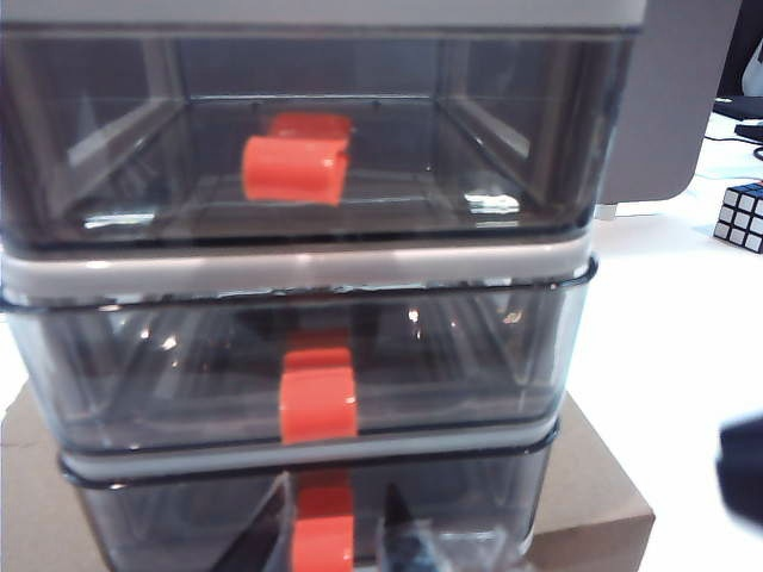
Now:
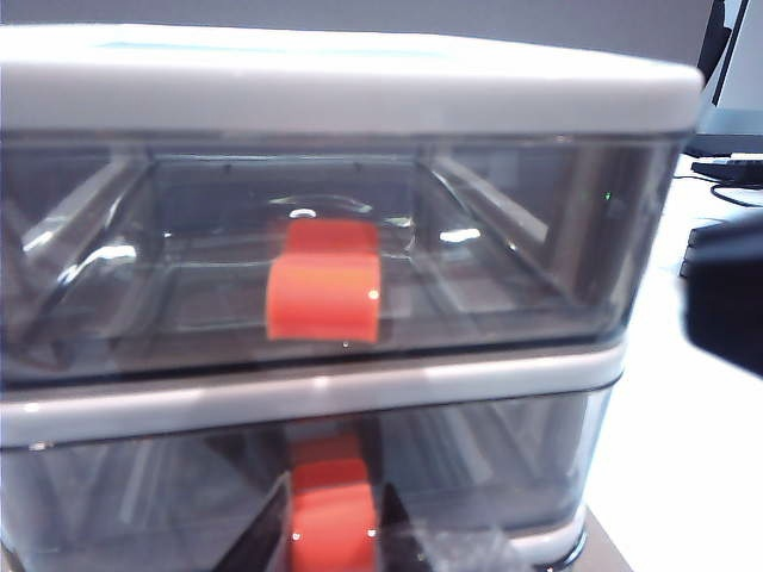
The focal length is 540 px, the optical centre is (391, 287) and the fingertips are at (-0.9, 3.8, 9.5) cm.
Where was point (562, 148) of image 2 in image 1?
[538, 44]
